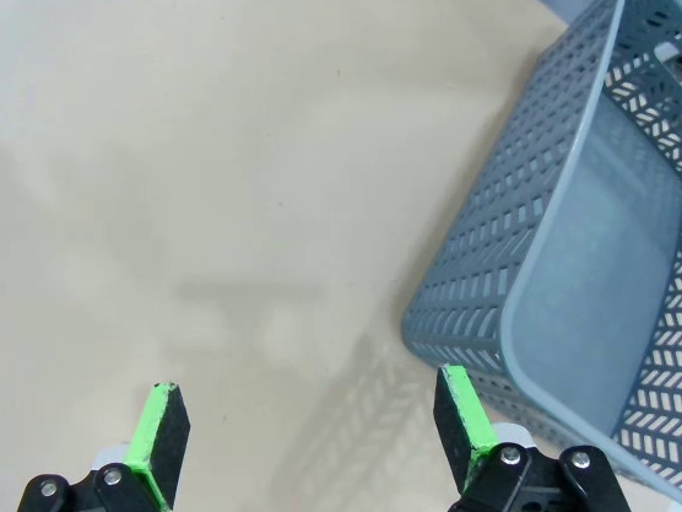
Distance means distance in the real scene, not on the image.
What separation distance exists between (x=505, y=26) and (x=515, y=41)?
0.015 meters

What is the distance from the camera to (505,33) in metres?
0.318

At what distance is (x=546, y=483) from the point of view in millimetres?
87

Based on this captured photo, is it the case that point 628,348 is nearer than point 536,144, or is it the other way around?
point 536,144

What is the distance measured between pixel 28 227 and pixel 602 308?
0.395 m

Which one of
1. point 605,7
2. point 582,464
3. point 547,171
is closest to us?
point 582,464

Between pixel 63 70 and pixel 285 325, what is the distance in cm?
22.2

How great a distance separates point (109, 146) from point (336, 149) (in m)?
0.139

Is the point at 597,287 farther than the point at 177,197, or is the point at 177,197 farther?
the point at 597,287

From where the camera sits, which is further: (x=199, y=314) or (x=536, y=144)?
(x=199, y=314)

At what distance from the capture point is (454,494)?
25.5 centimetres

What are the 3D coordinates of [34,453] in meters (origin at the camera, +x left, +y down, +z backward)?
(0.181, 0.116, -0.201)

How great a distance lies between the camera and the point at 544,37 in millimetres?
329

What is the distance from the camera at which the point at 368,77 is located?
0.923 feet

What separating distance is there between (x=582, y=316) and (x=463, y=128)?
0.522 feet

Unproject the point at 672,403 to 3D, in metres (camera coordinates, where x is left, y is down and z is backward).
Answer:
(-0.243, 0.104, -0.249)

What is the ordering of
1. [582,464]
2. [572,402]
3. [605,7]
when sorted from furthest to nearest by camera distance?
[572,402], [605,7], [582,464]

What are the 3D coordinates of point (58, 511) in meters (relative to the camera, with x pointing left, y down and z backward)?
(0.062, 0.055, -0.072)

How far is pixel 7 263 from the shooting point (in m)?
0.214

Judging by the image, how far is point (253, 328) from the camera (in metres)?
0.243

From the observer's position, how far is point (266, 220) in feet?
0.830

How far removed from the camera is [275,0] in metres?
0.276

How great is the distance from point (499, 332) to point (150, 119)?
22.5 centimetres
